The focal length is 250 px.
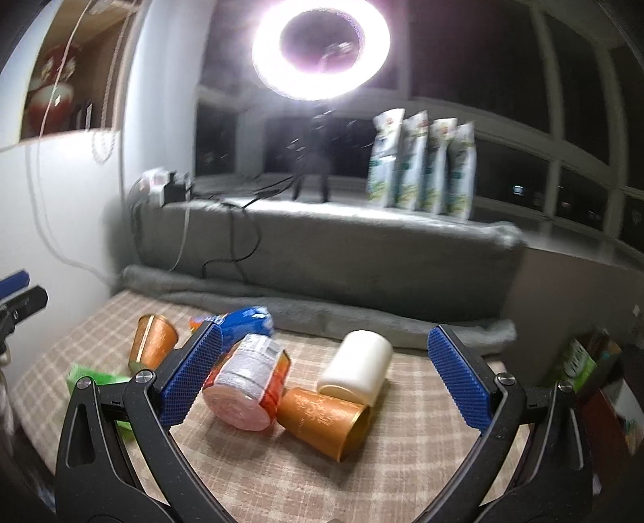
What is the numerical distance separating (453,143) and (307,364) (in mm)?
539

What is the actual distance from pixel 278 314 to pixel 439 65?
1.271 m

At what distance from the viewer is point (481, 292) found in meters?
0.367

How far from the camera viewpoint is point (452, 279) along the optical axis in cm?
37.3

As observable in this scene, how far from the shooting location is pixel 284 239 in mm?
409

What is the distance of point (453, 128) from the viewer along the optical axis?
18.10 inches

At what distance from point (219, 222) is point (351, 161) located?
793 mm

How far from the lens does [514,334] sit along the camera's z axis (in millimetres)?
358

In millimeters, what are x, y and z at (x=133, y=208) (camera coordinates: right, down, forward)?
(-456, -111, 458)

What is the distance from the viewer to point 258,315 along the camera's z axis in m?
0.353

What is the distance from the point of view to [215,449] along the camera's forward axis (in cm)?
18.8

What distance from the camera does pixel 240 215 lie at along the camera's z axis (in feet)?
1.358

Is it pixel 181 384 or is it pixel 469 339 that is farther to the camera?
pixel 469 339

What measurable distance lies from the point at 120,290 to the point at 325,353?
1.847 ft

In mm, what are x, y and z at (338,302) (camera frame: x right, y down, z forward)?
(26, 83, 423)

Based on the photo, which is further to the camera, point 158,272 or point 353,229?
point 158,272

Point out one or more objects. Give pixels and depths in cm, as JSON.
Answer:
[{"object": "white cup", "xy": [358, 368], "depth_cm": 26.6}]
